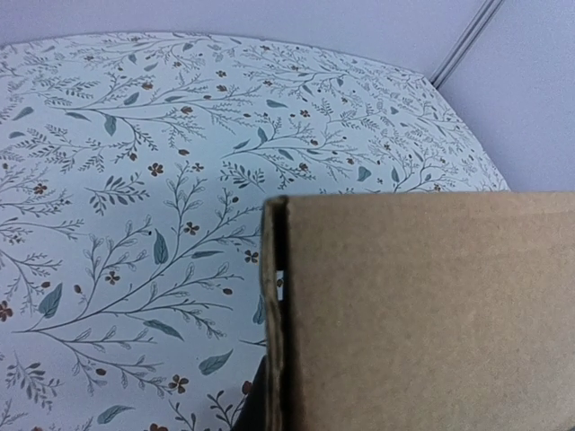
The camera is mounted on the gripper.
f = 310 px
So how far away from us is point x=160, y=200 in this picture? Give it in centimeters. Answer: ~28.4 cm
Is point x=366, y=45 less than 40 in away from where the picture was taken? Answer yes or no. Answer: yes
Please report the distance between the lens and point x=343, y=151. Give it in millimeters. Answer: ~418 mm
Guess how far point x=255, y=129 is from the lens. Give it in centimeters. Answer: ~38.3 cm
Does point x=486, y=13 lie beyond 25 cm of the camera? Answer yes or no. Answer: yes
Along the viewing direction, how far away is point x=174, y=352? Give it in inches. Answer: ~8.5 in
